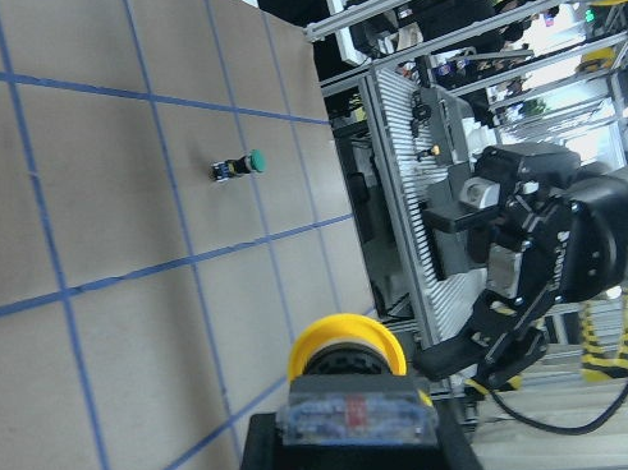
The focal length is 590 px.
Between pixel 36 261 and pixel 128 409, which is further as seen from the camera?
pixel 128 409

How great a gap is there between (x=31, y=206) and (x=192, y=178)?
11.98 inches

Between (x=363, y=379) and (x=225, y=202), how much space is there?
32.60 inches

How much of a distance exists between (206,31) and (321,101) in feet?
1.628

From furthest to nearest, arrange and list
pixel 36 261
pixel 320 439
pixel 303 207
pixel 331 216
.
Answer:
pixel 331 216, pixel 303 207, pixel 36 261, pixel 320 439

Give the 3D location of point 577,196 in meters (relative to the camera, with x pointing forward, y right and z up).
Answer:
(0.352, 0.155, 0.023)

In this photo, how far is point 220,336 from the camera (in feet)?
2.837

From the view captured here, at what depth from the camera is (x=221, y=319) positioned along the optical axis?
0.877m

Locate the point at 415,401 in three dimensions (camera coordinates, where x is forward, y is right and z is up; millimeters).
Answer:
(141, 24, -40)

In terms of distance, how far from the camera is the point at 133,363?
2.270 ft

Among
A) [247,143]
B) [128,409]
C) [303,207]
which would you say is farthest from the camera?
[303,207]

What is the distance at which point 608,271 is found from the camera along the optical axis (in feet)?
1.149

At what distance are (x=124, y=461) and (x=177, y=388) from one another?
12.3 centimetres

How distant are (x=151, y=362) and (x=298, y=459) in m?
0.632

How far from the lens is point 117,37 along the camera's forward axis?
31.53 inches

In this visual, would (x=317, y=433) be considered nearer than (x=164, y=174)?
Yes

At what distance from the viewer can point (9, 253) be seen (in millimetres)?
574

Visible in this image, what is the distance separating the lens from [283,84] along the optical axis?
4.202 feet

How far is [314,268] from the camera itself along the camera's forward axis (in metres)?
1.216

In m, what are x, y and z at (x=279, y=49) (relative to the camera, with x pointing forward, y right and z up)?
(1.312, -0.077, 0.412)

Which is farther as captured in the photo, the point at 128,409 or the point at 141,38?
the point at 141,38

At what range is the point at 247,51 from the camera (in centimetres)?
115.8

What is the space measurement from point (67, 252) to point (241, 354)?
349mm
